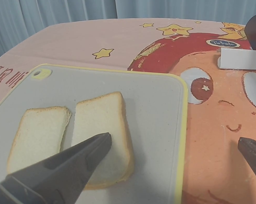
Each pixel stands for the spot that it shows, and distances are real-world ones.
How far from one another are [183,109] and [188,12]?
819 mm

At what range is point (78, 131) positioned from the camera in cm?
11.4

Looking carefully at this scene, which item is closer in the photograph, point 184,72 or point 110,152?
point 110,152

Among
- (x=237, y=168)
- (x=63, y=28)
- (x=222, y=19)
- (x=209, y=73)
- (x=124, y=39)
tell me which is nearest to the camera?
(x=237, y=168)

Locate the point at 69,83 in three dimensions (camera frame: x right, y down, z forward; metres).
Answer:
(-0.077, -0.021, 0.179)

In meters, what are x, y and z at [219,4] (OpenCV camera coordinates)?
(0.499, -0.565, 0.522)

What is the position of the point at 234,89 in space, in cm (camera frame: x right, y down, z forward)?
(11.4, -1.0, 11.7)

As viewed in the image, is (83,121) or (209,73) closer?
(83,121)

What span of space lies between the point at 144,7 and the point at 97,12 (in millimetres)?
360

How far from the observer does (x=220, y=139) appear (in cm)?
9.1

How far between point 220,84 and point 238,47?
12.4cm

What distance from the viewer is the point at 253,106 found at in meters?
0.097

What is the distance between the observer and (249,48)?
6.37 inches

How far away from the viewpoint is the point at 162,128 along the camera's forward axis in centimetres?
10.9

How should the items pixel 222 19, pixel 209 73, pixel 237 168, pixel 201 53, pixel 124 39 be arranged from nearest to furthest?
1. pixel 237 168
2. pixel 209 73
3. pixel 201 53
4. pixel 124 39
5. pixel 222 19

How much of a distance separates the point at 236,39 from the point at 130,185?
0.982 ft

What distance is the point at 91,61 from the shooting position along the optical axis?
21.4cm

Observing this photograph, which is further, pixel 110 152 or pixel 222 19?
pixel 222 19

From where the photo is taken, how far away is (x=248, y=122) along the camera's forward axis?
0.293ft

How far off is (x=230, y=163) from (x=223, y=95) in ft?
0.235

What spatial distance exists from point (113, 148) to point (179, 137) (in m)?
0.049

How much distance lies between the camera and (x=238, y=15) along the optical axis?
511 millimetres

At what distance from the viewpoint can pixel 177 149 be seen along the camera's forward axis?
9.4cm
